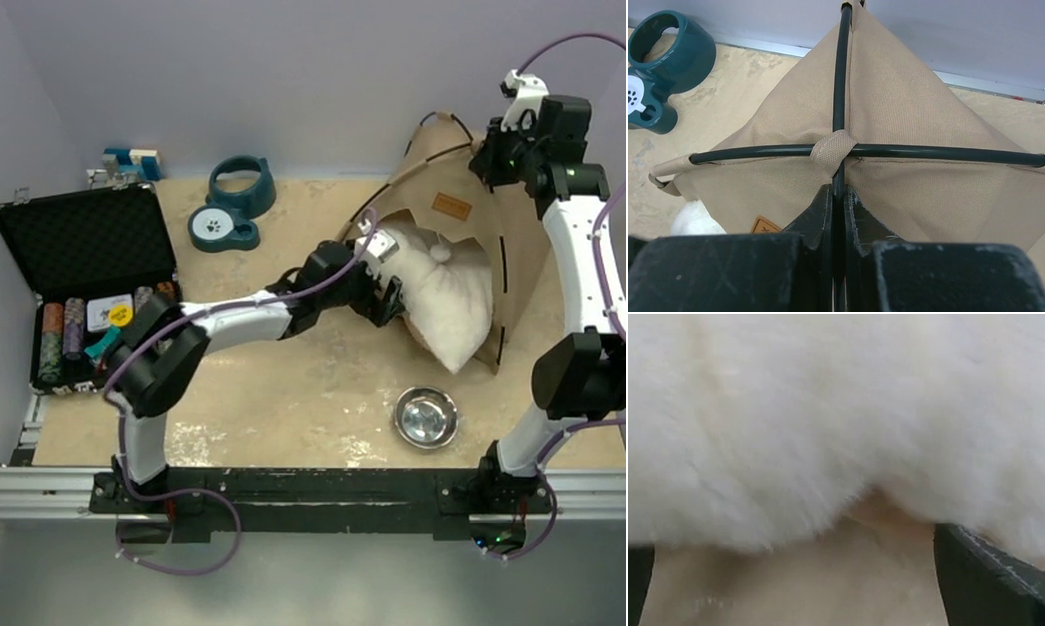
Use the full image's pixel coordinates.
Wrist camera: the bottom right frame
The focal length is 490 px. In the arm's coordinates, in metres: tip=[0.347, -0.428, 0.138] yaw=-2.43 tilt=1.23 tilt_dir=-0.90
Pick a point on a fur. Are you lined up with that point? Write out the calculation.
Fur: pixel (787, 334)
Spot straight below the gripper: (792, 533)
Error right in the image ≈ -0.008 m
Error up in the image ≈ 0.028 m
Image right, in the arm's axes = (cos(yaw), sin(yaw)) = (cos(-2.43), sin(-2.43)) = (-0.757, -0.653)
Image up, in the arm's axes = (-sin(yaw), cos(yaw)) = (0.653, -0.757)
Move = error right · image right + error up · image up = -0.008 · (-0.757, -0.653) + 0.028 · (0.653, -0.757) = (0.024, -0.016) m
Goal = tip + move = (0.347, -0.428) + (0.024, -0.016) = (0.371, -0.444) m
Length of the move = √(0.024² + (-0.016)²) = 0.029 m
Lined up (within 0.02 m)? 0.029 ≥ 0.02, so no
